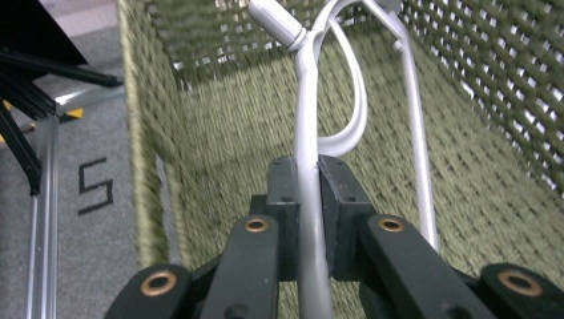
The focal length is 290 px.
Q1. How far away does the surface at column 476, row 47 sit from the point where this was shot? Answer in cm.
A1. 23.3 centimetres.

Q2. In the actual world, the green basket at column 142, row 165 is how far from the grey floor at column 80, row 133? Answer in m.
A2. 1.235 metres.

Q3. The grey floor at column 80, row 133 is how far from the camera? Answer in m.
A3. 1.113 metres.

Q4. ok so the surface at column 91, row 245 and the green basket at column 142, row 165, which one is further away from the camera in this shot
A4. The surface at column 91, row 245.

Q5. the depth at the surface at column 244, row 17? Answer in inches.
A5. 10.4 inches.

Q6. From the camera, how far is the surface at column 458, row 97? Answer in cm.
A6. 25.8 centimetres.

